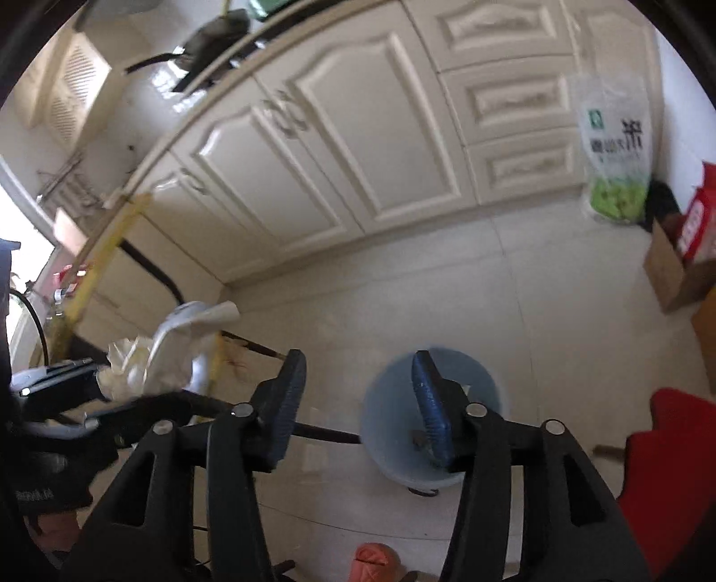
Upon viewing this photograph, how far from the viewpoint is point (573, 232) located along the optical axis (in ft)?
2.225

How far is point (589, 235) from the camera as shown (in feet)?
2.103

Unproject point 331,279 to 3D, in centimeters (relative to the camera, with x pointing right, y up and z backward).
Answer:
(-9.5, 3.6, -106.5)

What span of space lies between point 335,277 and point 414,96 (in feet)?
2.309

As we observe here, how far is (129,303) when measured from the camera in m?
0.852

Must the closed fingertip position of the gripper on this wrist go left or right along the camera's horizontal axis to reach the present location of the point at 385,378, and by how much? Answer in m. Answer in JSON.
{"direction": "right", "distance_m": 0.054}

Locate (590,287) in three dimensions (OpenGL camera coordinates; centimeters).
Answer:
(66.7, 0.3, -57.8)

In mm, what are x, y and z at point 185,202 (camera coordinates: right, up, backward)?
(-651, 331, -873)

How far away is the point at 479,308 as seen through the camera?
73.1 cm

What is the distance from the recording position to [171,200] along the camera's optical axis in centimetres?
86.6

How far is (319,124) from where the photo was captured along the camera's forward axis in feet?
2.113

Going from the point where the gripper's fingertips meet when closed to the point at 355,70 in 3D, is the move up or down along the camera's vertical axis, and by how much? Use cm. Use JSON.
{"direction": "up", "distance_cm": 55.9}

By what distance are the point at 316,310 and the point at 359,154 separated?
57.4cm

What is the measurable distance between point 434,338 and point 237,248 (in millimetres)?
862

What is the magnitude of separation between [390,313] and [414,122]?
0.572 metres

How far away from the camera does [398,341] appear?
0.804 metres

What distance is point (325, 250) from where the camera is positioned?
1.103m

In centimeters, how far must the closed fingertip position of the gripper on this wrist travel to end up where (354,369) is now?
72.3

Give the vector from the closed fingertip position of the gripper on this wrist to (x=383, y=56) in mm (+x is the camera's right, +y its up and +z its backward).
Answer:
(63, 579, -345)

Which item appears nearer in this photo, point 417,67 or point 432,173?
point 417,67

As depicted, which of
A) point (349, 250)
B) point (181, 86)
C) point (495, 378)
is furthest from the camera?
point (349, 250)

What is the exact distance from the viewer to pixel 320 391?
83.0 cm

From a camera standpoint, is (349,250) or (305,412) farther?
(349,250)

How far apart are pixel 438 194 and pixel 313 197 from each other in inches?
15.80

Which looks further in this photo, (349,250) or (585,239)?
(349,250)

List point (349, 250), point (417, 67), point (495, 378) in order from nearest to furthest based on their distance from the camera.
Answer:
point (495, 378)
point (417, 67)
point (349, 250)

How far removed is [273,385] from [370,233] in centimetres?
91.8
